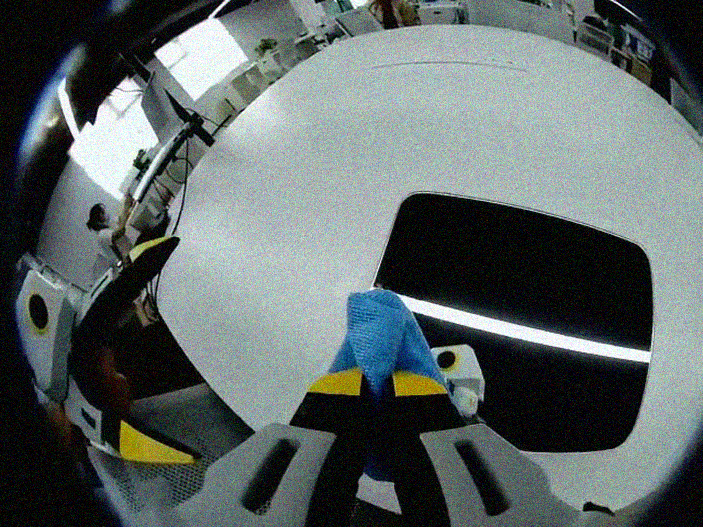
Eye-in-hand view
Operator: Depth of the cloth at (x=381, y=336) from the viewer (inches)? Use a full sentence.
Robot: In camera coordinates, the cloth at (x=381, y=336) has a depth of 4.2 in.
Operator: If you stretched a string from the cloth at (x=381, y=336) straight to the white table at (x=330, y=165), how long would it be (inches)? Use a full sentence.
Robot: The cloth at (x=381, y=336) and the white table at (x=330, y=165) sit about 8.0 in from each other.
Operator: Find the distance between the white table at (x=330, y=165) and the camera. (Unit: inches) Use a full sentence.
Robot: The distance between the lens and the white table at (x=330, y=165) is 9.4 in.
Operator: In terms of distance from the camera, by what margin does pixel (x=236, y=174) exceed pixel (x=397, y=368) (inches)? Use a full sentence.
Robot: The offset in depth of pixel (x=236, y=174) relative to pixel (x=397, y=368) is 8.6 in.
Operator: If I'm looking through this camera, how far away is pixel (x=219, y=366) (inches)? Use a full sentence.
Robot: From the viewpoint of this photo, pixel (x=219, y=366) is 7.2 in away.
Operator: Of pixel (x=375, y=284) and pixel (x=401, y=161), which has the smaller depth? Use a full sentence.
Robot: Weighing pixel (x=375, y=284) against pixel (x=401, y=161) for camera distance, the nearer is pixel (x=375, y=284).
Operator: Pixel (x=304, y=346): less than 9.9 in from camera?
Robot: Yes
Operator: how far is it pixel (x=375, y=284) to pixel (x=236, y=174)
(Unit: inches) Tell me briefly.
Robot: The estimated distance from pixel (x=236, y=174) to pixel (x=375, y=284) is 12.8 in.
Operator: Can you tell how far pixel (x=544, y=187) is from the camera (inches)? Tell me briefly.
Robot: The camera sees pixel (x=544, y=187) at a depth of 5.7 in.
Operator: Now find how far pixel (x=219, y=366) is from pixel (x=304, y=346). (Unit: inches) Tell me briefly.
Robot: The straight-line distance between pixel (x=304, y=346) and pixel (x=219, y=366) is 4.3 in.
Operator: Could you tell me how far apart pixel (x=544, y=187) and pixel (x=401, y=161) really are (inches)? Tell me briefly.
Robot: From pixel (x=544, y=187) to pixel (x=401, y=161) it is 5.4 in.
